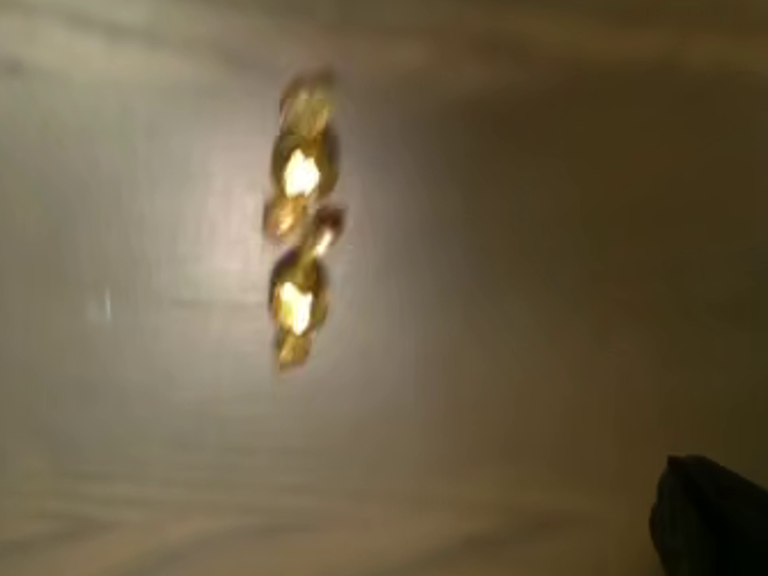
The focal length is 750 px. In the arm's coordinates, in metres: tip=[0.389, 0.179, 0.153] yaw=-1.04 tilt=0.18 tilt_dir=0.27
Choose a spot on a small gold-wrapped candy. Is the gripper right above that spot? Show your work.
Small gold-wrapped candy: pixel (303, 159)
Going straight down, the gripper lands at: (297, 166)
Error right in the image: about 0.002 m
Error up in the image: about 0.002 m
Image right, in the arm's axes = (cos(yaw), sin(yaw)) = (cos(-1.04), sin(-1.04)) = (0.506, -0.862)
Image up, in the arm's axes = (-sin(yaw), cos(yaw)) = (0.862, 0.506)
Move = error right * image right + error up * image up = 0.002 * (0.506, -0.862) + 0.002 * (0.862, 0.506) = (0.003, -0.001) m
New position = tip + move = (0.389, 0.179) + (0.003, -0.001) = (0.392, 0.178) m
Length of the move = sqrt(0.003^2 + (-0.001)^2) = 0.003 m
Lined up (within 0.02 m)? 0.003 < 0.02, so yes
